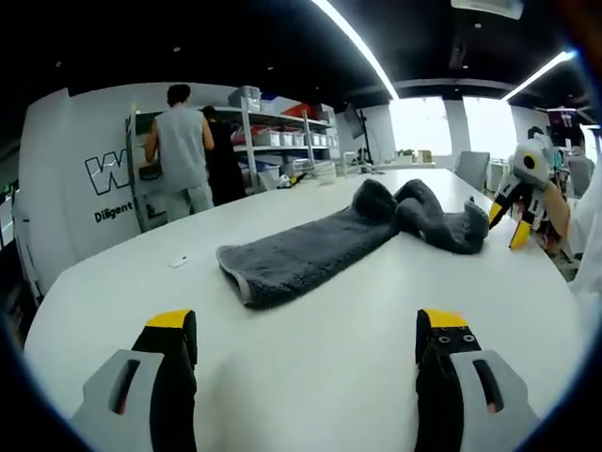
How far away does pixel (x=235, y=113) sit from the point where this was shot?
Around 2.27 m.
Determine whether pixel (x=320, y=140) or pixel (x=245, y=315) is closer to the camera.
The closer one is pixel (x=245, y=315).
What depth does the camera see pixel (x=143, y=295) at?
Roughly 0.21 m from the viewpoint.
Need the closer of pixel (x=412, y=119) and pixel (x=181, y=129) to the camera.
Closer: pixel (x=181, y=129)
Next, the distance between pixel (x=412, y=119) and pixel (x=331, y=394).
It comes to 6.72 m.
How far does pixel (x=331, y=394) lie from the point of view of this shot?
Somewhere near 0.09 m.
